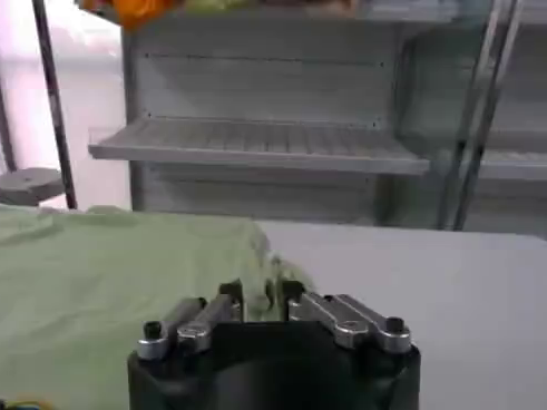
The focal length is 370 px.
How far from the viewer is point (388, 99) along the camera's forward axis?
4.155ft

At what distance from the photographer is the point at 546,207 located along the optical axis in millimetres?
1364

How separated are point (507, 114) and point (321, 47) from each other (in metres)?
0.650

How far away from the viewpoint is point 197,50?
47.70 inches

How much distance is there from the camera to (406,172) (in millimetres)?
986

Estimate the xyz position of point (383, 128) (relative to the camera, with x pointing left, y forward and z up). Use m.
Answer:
(-0.374, 1.287, 0.260)

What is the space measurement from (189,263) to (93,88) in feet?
4.594

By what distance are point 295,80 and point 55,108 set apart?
29.06 inches

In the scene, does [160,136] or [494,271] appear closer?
[494,271]

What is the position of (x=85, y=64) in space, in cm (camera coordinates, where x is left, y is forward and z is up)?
(75.2, 143.0, 56.1)

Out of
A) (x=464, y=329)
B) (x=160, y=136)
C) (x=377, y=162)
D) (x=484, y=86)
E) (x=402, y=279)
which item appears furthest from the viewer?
(x=160, y=136)

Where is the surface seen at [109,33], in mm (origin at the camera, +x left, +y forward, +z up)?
(623, 1370, 649)

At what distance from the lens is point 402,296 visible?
0.323 m

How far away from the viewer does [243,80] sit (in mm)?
1245

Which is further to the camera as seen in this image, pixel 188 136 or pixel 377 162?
pixel 188 136

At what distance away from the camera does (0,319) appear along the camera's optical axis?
0.852 ft

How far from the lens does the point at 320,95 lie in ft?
4.142

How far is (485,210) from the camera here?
136.6cm

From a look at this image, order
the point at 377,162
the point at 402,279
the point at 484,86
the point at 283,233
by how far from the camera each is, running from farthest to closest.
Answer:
the point at 377,162 > the point at 484,86 > the point at 283,233 > the point at 402,279

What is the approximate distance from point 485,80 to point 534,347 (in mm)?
685

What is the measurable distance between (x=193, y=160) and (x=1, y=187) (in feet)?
2.811

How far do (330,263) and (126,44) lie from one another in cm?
116.5

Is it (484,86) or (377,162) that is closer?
(484,86)
